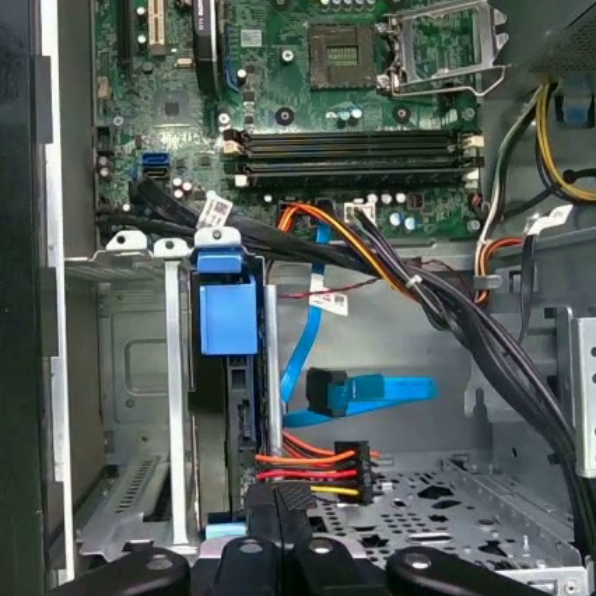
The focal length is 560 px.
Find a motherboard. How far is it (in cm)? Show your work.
Location: (263, 81)
Opposite edges: (95, 97), (479, 97)
Size in pixels = 479 - 95 = 384 px
Physical size ≈ 24.6 cm
Distance from the camera = focal length · physical size / size in pixels = 560 · 24.6 / 384 = 35.9 cm
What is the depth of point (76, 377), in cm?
30.1
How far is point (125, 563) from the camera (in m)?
0.106
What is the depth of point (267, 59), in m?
0.358
